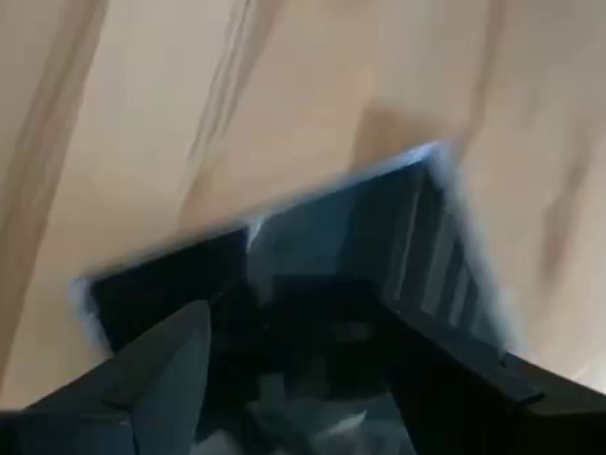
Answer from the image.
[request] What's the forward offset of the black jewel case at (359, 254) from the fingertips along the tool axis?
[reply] 1.5 inches
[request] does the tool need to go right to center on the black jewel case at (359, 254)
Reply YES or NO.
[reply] YES
